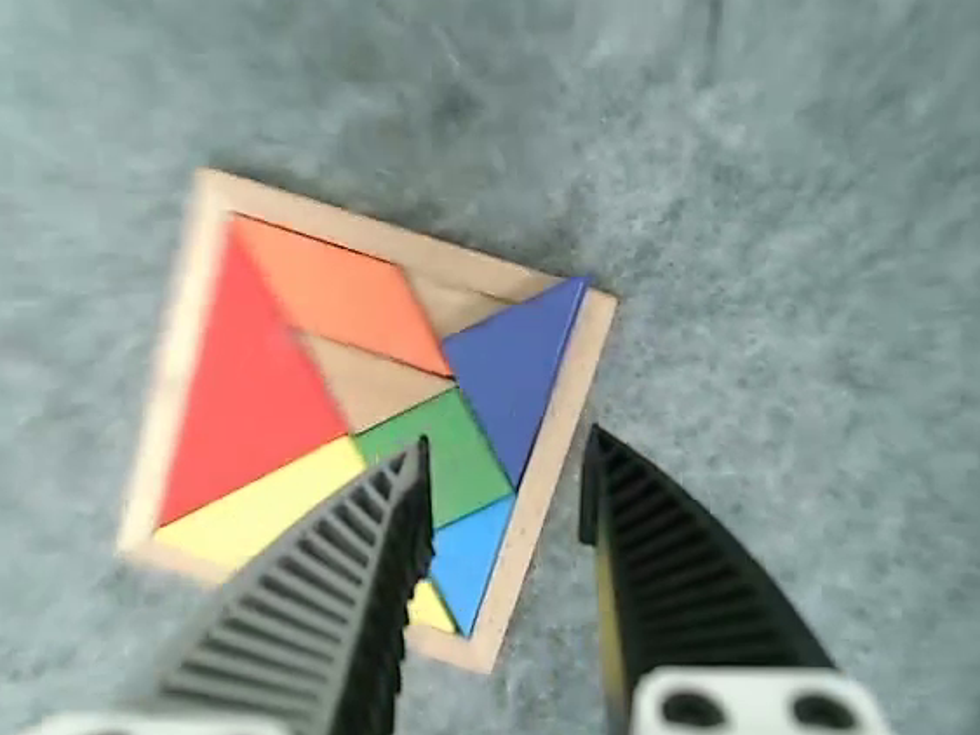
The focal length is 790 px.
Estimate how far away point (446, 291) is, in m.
0.227
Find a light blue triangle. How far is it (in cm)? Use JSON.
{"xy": [472, 552], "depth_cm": 24.3}
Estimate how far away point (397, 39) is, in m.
0.222
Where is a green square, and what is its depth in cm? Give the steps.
Position in the image: (455, 448)
Edge pixels: (407, 411), (460, 517)
Apparent size = √((460 − 407)² + (517 − 411)²) = 119 px
Physical size ≈ 3.6 cm
Depth = focal length × physical size ÷ apparent size = 790 × 3.6 ÷ 119 = 23.9 cm
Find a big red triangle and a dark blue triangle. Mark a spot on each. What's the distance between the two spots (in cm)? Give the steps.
Big red triangle: pixel (246, 380), depth ≈ 23.7 cm
Dark blue triangle: pixel (516, 370), depth ≈ 22.7 cm
Difference in the image plane ≈ 8.0 cm
Depth difference = 23.7 − 22.7 = 1.0 cm
Distance = √(difference in the image plane² + depth difference²) = √(8.0² + 1.0²) = 8.1 cm
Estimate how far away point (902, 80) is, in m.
0.207
